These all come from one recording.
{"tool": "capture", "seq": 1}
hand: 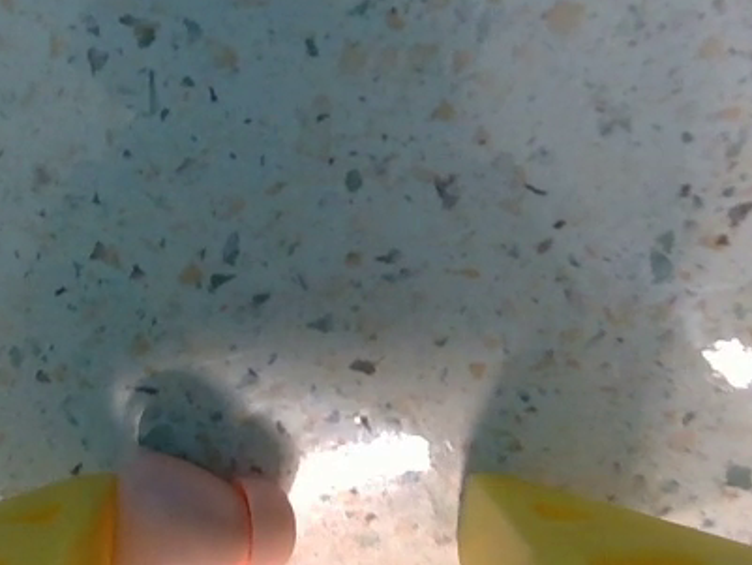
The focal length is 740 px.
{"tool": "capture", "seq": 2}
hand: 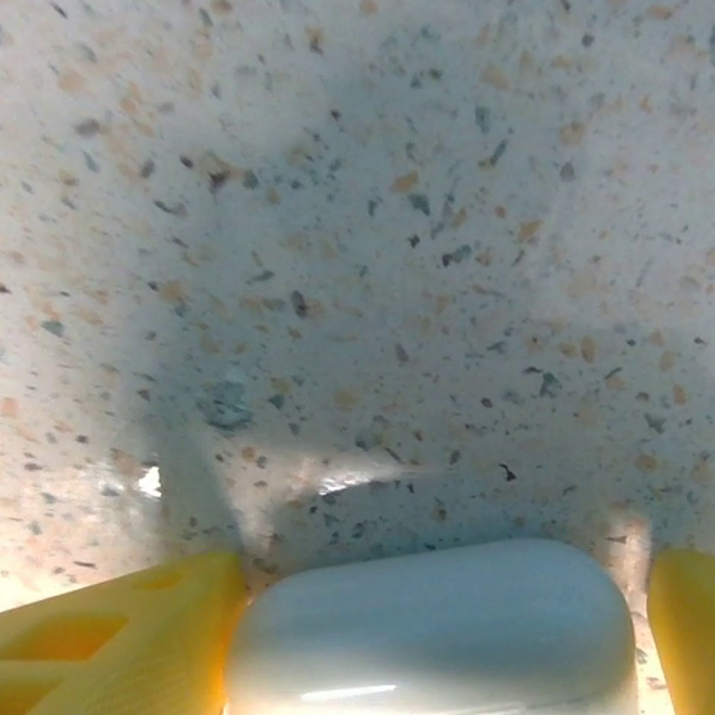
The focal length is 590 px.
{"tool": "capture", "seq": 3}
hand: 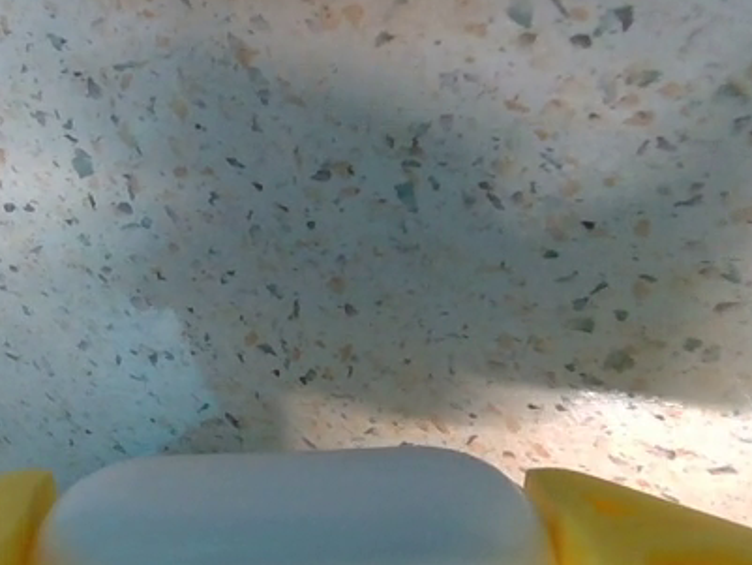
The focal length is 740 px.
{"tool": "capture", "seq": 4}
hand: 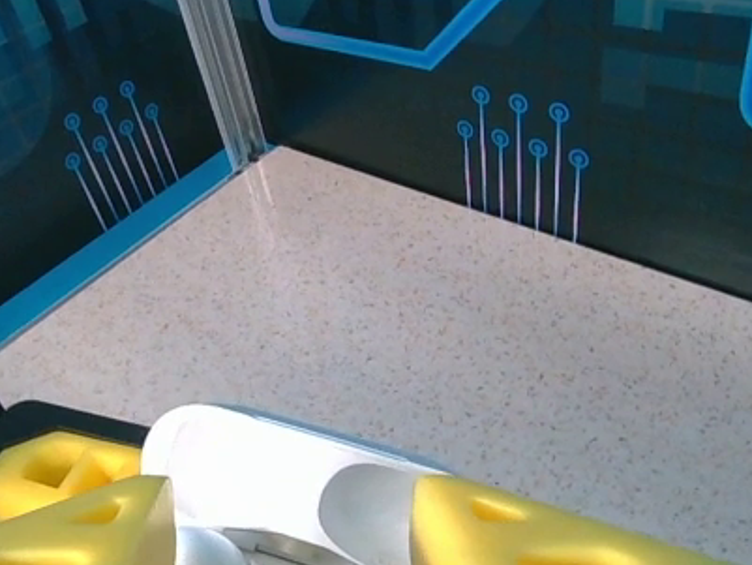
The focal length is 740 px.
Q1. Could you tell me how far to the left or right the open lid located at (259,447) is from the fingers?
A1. 0.005 metres to the left

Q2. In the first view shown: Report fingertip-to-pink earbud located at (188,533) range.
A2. 0.015 metres

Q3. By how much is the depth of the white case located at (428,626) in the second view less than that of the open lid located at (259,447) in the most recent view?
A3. 0.045 metres

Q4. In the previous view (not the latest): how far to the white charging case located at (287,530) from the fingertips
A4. 0.022 metres

